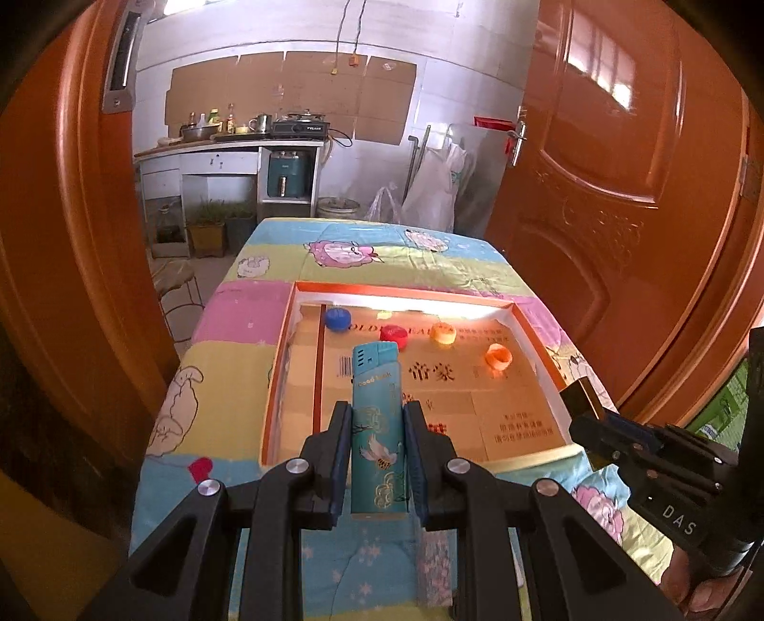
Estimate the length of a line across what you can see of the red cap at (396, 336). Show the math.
True size ≈ 3.2 cm
Edge pixels: (380, 329), (407, 342)
Size in the image = √((407 - 380)² + (342 - 329)²) = 30 px
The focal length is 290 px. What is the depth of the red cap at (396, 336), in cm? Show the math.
Distance from the camera = focal length · true size / size in the image = 290 · 3.2 / 30 = 30.9 cm
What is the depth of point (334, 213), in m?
1.700
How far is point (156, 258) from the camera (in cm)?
155.4
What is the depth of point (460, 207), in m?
1.563
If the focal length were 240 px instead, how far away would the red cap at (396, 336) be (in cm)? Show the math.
Distance from the camera = focal length · true size / size in the image = 240 · 3.2 / 30 = 25.6 cm
